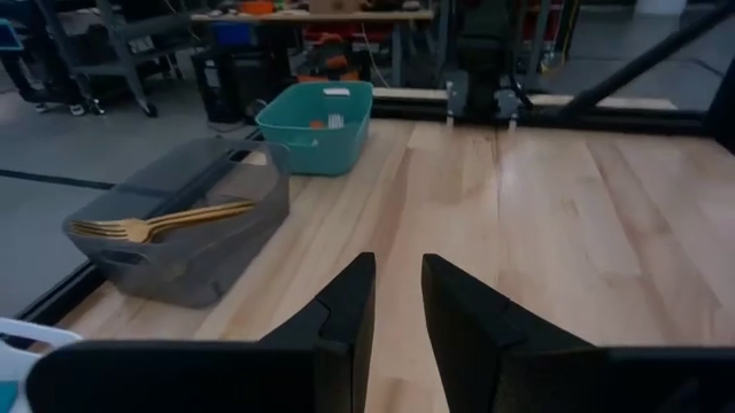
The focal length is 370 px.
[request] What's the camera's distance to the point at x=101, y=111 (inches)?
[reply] 131.6 in
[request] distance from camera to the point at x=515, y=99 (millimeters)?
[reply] 670 mm
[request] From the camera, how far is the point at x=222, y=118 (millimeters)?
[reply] 3046 mm
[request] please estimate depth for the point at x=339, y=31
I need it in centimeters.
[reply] 314.2 cm
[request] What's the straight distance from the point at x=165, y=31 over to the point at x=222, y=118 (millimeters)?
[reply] 1121 mm
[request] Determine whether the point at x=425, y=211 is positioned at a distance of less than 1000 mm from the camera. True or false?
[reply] true
